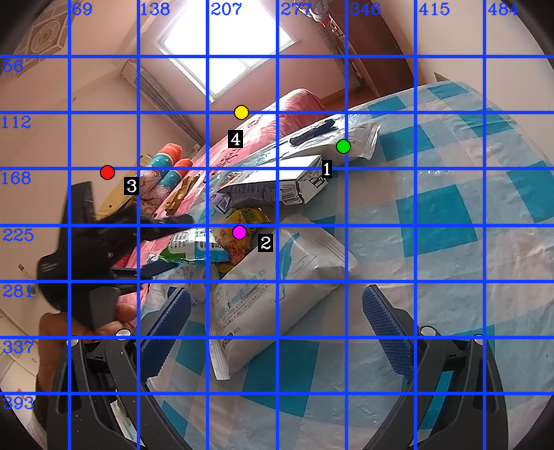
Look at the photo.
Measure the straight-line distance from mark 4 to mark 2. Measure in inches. 113.7
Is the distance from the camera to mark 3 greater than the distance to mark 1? Yes
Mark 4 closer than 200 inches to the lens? Yes
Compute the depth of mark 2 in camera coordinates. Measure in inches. 9.0
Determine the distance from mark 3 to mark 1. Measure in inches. 114.3
